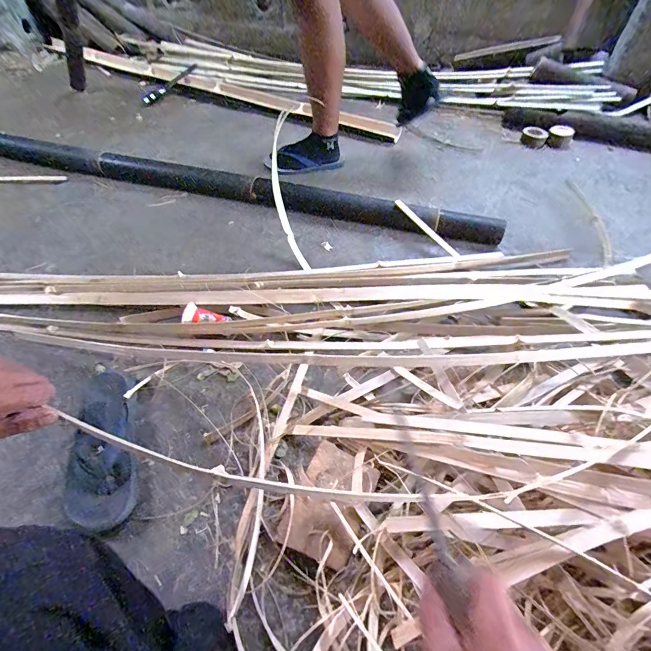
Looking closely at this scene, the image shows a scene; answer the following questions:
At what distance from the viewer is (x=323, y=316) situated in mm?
788

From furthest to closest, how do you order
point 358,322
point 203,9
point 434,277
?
point 203,9 → point 434,277 → point 358,322

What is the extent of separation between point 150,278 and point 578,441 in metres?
0.917

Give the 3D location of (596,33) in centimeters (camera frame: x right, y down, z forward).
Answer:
(101.3, -109.2, 136.4)

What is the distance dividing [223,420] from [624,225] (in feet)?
3.875

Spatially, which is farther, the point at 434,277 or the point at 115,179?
the point at 115,179

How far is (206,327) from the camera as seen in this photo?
2.555 ft

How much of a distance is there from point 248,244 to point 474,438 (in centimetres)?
78.3

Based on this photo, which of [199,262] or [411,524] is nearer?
[411,524]

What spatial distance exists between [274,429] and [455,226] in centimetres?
70.2

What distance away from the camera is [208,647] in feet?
1.656

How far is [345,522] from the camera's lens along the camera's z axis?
55.1cm

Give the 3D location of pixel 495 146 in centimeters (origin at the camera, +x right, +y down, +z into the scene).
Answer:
(59.8, -62.8, 128.0)

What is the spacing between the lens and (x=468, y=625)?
256 millimetres

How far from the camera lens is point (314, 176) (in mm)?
1176

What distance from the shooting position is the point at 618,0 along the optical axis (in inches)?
51.22

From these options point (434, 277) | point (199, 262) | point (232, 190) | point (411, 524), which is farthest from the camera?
point (232, 190)

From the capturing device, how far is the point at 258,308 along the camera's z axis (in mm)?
814

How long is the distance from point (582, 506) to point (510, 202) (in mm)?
902

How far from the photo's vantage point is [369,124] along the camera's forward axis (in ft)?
4.207

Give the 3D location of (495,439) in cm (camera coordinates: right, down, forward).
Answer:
(26.2, 17.7, 56.3)

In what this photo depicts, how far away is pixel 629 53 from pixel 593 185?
68.0 centimetres

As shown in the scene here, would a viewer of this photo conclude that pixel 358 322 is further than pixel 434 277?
No
